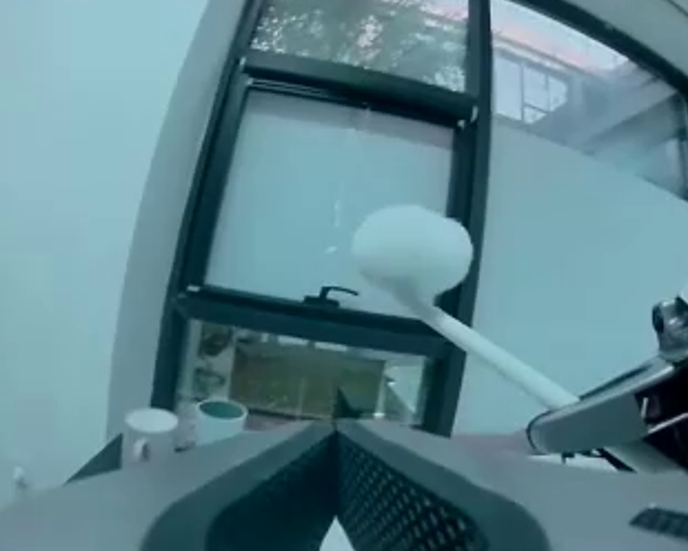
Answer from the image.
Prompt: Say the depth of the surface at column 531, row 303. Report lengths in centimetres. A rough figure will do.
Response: 158 cm.

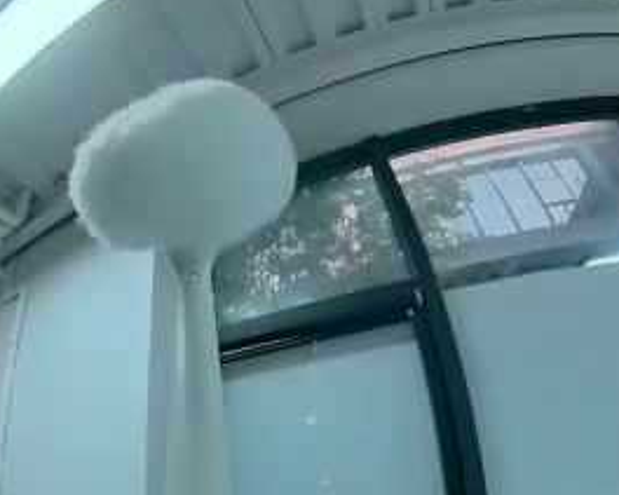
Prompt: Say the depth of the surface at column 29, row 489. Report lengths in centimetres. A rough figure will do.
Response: 125 cm.

